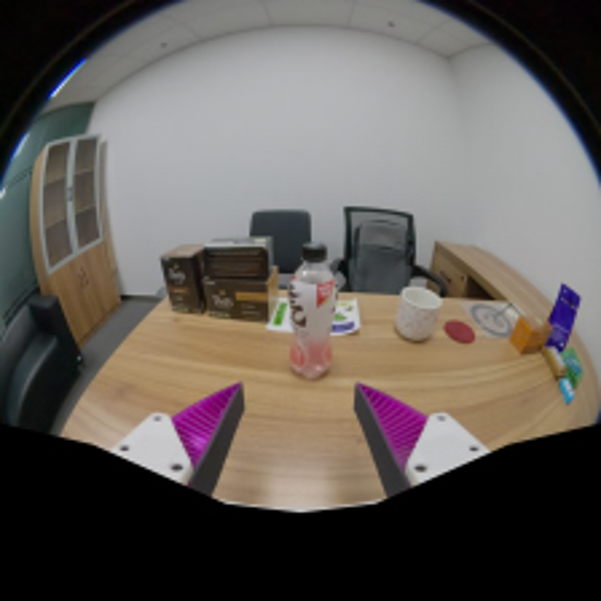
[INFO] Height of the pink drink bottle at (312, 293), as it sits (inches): 8.1
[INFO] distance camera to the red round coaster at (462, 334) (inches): 17.8
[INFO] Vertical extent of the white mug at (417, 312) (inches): 3.4
